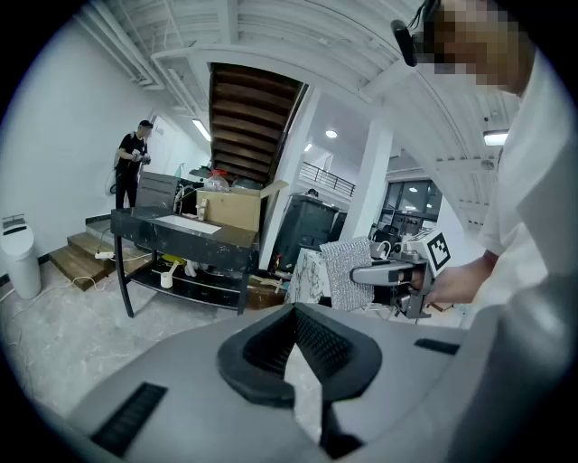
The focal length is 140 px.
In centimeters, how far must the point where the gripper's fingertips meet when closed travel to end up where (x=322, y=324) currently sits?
3.7

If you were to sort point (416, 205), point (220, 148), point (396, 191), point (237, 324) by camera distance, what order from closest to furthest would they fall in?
point (237, 324), point (220, 148), point (416, 205), point (396, 191)

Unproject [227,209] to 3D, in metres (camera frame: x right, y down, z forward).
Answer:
(-0.543, -0.210, 1.086)

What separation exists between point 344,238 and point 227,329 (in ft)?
5.37

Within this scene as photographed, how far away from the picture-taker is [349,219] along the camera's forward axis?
1.56 meters

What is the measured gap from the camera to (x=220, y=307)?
0.83 m

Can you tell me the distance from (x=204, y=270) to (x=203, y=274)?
0.118ft

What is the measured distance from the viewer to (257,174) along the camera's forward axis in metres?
2.89

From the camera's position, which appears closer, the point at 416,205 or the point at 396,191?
the point at 416,205

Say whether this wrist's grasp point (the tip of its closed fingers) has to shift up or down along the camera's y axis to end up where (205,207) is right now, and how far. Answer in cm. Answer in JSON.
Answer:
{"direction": "up", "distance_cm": 27.2}

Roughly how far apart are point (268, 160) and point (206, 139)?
9.325 feet

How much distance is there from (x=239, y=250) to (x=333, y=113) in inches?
92.69

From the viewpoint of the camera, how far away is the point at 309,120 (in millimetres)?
1259

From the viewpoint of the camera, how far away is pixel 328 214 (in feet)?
5.33

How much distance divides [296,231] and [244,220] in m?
0.62

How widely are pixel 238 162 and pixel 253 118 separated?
40.13 inches

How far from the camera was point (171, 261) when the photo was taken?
941 mm

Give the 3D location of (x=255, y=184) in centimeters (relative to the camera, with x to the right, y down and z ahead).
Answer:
(-58.0, -80.5, 208.2)

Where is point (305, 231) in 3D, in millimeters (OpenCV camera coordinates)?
(167, -26, 1574)

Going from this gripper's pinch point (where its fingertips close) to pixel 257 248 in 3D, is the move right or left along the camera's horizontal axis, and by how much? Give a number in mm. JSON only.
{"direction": "left", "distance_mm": 199}

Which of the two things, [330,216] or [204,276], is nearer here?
[204,276]

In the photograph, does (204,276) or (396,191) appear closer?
(204,276)

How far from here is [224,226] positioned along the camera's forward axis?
1019 mm

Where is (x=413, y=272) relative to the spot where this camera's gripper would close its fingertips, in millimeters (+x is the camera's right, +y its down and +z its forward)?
(192, 10, 67)

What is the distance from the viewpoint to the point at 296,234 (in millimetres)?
1544

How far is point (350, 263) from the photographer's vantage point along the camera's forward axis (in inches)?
8.53

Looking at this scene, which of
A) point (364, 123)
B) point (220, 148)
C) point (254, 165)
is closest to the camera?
point (364, 123)
